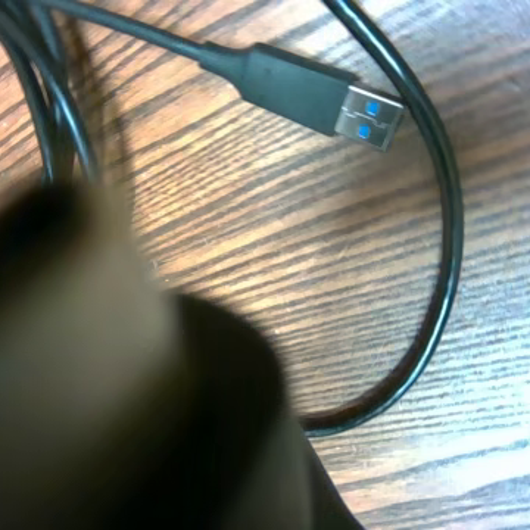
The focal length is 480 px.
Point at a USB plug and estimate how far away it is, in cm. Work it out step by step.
Pixel: (308, 90)
Endpoints: (203, 58), (397, 123)
Size in pixels = sqrt((397 - 203)^2 + (123 - 58)^2) = 205 px
Real size: about 5.4 cm
Depth = focal length * real size / size in pixels = 480 * 5.4 / 205 = 12.6 cm
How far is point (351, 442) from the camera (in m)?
0.15
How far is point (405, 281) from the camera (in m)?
0.13
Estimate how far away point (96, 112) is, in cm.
14.5
